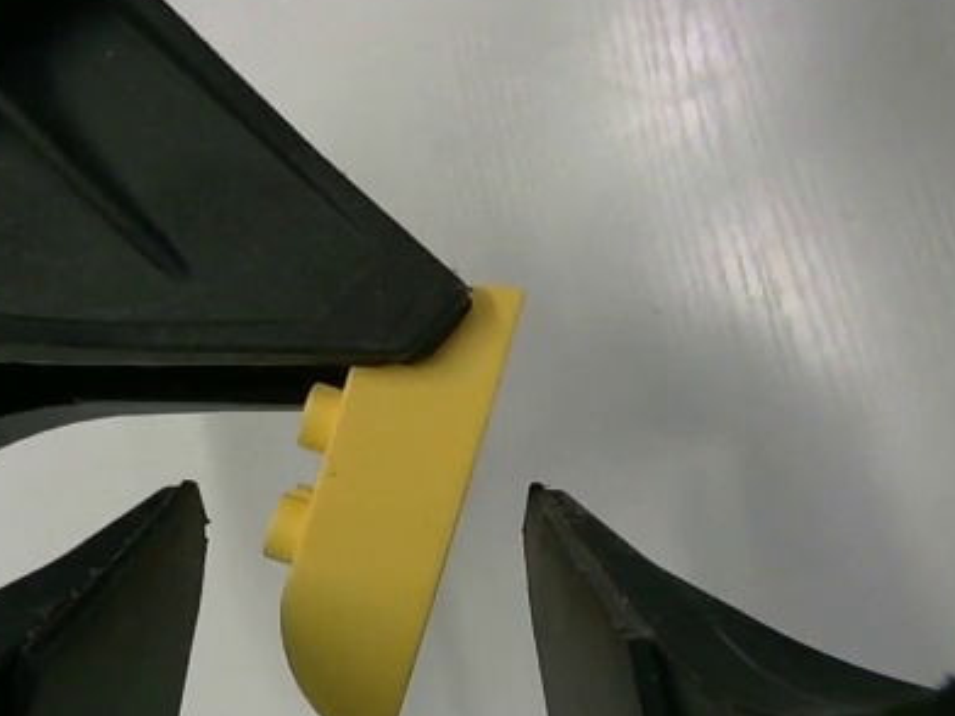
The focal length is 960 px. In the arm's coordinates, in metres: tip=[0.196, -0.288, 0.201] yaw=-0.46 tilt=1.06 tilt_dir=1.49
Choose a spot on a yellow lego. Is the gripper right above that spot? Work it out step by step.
Yellow lego: at (391, 515)
Where the gripper would land: (360, 511)
Gap right in the image ≈ 0.019 m
Gap up in the image ≈ 0.000 m
Image right, in the arm's axes = (cos(yaw), sin(yaw)) = (cos(-0.46), sin(-0.46)) = (0.896, -0.444)
Image up, in the arm's axes = (-sin(yaw), cos(yaw)) = (0.444, 0.896)
Move = gap right · image right + gap up · image up = 0.019 · (0.896, -0.444) + 0.000 · (0.444, 0.896) = (0.017, -0.008) m
Target = tip + move = (0.196, -0.288) + (0.017, -0.008) = (0.213, -0.296) m
Distance to move = √(0.017² + (-0.008)²) = 0.019 m
Lined up (within 0.02 m)? 0.019 < 0.02, so yes
